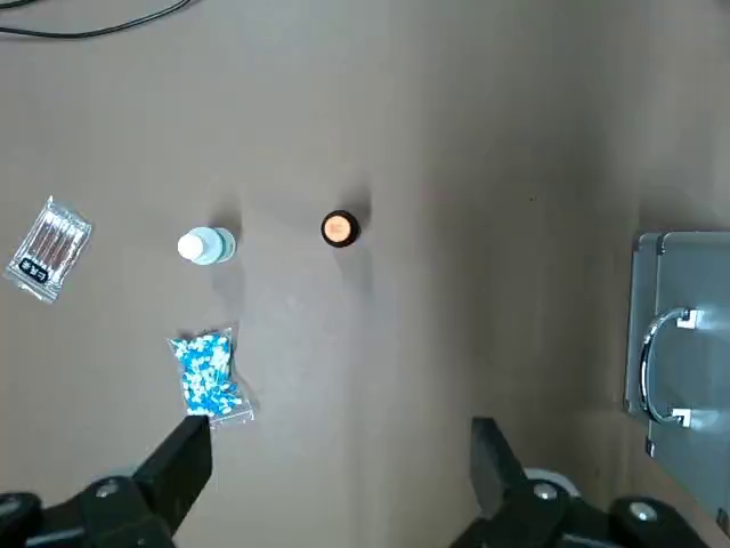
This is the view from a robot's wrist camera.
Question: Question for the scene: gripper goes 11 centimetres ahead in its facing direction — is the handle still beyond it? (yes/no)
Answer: yes

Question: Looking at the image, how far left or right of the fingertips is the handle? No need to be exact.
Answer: 31 centimetres to the right

